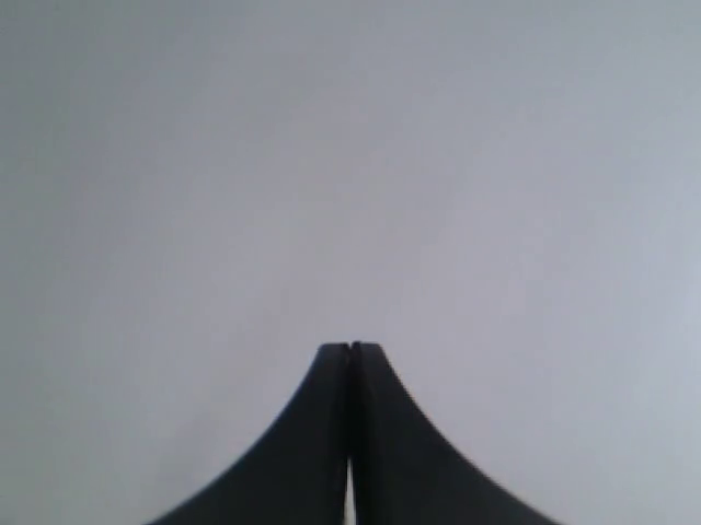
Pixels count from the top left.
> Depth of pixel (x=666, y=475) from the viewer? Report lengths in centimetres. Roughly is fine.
68
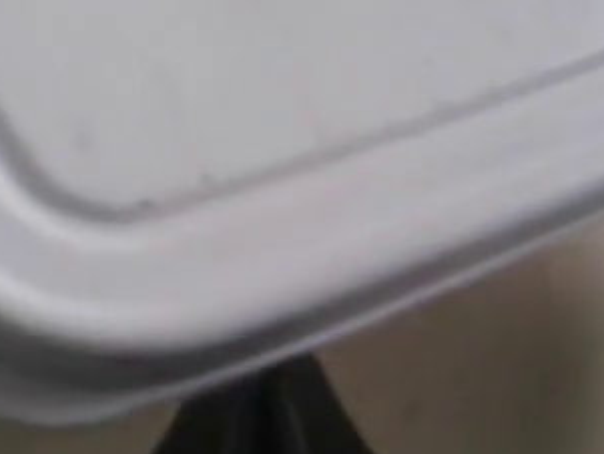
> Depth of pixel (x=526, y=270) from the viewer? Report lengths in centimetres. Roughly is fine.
18
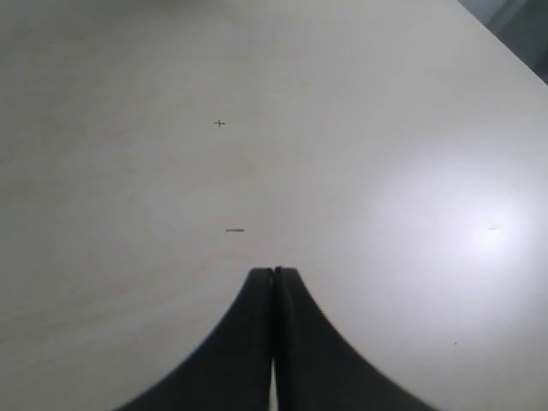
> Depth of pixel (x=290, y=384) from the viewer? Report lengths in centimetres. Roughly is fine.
7
